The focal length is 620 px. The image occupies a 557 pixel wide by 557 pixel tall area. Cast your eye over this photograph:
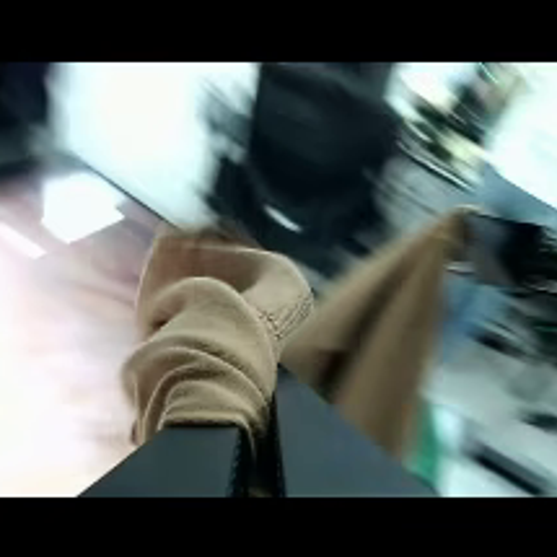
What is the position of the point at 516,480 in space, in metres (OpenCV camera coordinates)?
(0.425, 0.362, 1.119)

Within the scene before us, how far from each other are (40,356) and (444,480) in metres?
0.67

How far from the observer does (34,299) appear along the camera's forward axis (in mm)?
929

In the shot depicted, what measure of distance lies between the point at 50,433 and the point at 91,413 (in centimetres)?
6.6

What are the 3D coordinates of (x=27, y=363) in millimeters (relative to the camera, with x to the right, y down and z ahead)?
(-339, 115, 826)

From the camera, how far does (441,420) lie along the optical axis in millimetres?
1123

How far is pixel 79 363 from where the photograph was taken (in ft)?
2.85

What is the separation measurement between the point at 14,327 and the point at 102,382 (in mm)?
146

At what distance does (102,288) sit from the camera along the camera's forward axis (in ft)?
3.36

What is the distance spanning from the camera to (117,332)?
950 millimetres

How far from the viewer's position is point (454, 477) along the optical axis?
1056 mm

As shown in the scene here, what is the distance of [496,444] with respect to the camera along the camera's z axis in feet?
3.81

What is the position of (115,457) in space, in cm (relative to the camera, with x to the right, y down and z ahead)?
(-20.8, 22.9, 78.4)

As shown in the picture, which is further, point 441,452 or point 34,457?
point 441,452

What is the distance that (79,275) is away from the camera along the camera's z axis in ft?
3.38

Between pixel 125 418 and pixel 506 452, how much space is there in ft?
2.35

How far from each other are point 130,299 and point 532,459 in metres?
0.80

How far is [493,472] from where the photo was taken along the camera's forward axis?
43.70 inches

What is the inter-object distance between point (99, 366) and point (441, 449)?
1.866 feet
